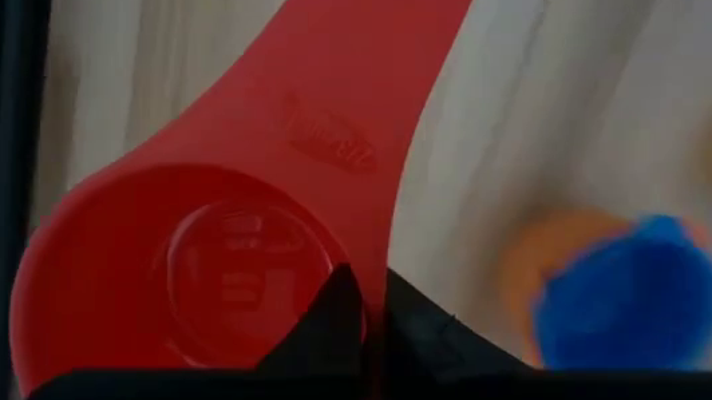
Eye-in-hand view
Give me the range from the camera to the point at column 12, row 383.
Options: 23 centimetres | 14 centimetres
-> 23 centimetres
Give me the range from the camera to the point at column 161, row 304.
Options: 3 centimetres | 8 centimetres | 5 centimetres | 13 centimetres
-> 13 centimetres
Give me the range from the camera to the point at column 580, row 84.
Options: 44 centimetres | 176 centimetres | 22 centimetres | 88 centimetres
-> 22 centimetres
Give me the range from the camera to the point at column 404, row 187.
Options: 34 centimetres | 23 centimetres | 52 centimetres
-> 23 centimetres
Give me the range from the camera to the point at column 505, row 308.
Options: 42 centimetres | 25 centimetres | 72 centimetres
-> 25 centimetres
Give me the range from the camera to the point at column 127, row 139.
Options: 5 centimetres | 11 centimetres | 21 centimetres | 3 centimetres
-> 21 centimetres
